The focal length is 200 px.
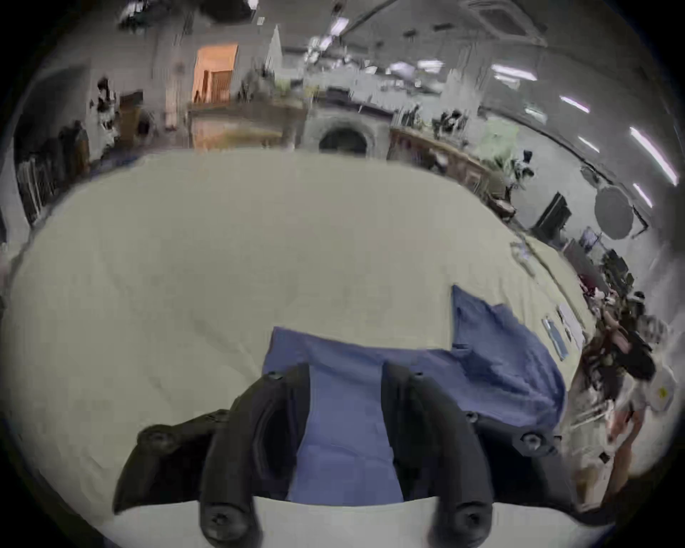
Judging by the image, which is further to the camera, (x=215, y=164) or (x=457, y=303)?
(x=215, y=164)

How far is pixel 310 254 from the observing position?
304 millimetres

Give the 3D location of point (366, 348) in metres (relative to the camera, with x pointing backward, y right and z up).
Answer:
(-0.231, 0.028, -0.088)

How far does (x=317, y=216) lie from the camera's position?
0.373m

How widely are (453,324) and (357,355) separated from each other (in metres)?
0.179

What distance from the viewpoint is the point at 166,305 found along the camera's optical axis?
18.2cm

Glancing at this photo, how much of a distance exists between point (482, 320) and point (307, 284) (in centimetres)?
31.7

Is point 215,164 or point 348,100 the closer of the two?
point 215,164

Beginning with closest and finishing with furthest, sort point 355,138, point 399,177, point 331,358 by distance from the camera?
point 331,358
point 399,177
point 355,138

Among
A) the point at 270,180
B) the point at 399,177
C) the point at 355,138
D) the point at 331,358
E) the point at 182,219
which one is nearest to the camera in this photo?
the point at 331,358

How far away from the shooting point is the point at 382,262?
338mm

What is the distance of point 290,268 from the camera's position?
0.906ft

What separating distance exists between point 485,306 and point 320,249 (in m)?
0.335

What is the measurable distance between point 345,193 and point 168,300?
42.3 cm

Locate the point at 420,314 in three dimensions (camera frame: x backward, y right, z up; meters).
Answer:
(-0.289, 0.118, -0.060)

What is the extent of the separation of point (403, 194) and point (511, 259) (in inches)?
17.23

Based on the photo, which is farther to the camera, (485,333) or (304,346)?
(485,333)

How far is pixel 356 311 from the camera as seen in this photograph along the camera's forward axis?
26.3cm

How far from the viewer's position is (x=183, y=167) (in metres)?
0.390

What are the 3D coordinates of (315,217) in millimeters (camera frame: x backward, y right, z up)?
(-370, -51, 108)

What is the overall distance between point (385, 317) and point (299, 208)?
0.842 ft

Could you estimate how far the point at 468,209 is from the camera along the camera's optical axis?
2.280 ft

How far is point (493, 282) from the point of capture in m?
0.408
